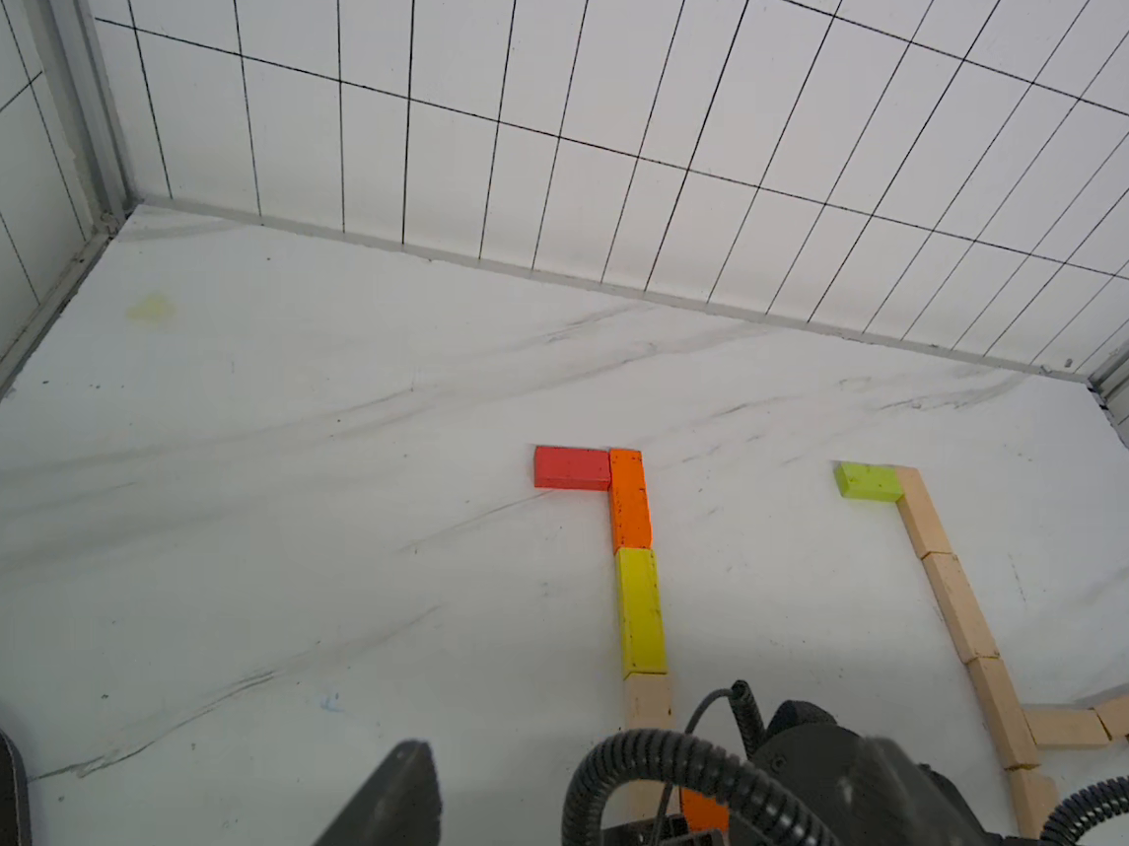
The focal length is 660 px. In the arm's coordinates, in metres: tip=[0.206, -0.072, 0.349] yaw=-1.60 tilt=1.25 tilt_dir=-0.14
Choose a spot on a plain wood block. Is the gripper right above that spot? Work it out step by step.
Plain wood block: at (648, 698)
Spot straight below the gripper: below the image
Gap right in the image: about 0.118 m
Gap up in the image: about 0.137 m
Image right, in the arm's axes = (cos(yaw), sin(yaw)) = (cos(-1.60), sin(-1.60)) = (-0.029, -1.000)
Image up, in the arm's axes = (-sin(yaw), cos(yaw)) = (1.000, -0.029)
Move = gap right * image right + gap up * image up = 0.118 * (-0.029, -1.000) + 0.137 * (1.000, -0.029) = (0.134, -0.122) m
Target = tip + move = (0.206, -0.072) + (0.134, -0.122) = (0.340, -0.194) m
Distance to move = sqrt(0.134^2 + (-0.122)^2) = 0.181 m
Lined up (within 0.02 m)? 0.181 >= 0.02, so no
